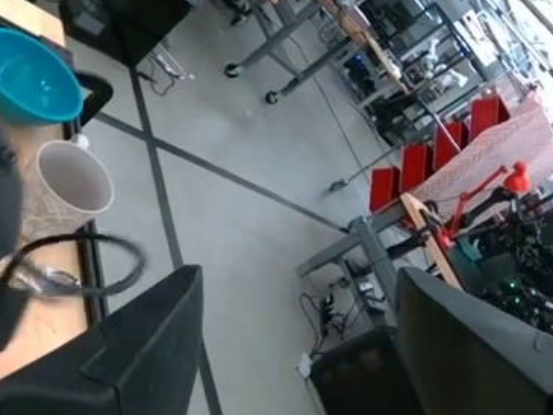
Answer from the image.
Please tell me the depth of pixel 261,31 as seen from the camera. I need it in feet. No need to be exact.
Answer:
About 17 feet
Please tell me the depth of pixel 488,31 as seen from the camera. I need it in feet. No need to be exact.
Answer:
About 14 feet
Please tell me the depth of pixel 549,229 as seen from the camera. I need it in feet. No need to be exact.
Answer:
About 10 feet
Please tell me the depth of pixel 94,184 as seen from the camera. I need it in feet. No need to be exact.
Answer:
About 2 feet
Please tell me the depth of pixel 402,382 as seen from the camera. I need it in feet. No need to be exact.
Answer:
About 8 feet
Please tell me the depth of pixel 52,199 as seen from the camera. I need it in feet. No need to be exact.
Answer:
About 2 feet
Find out if pixel 190,294 is farther than 0.6 feet from the camera
Answer:
Nope
How far does pixel 52,199 sit from pixel 488,31 in feet? No need to be exact.
Answer:
About 15 feet
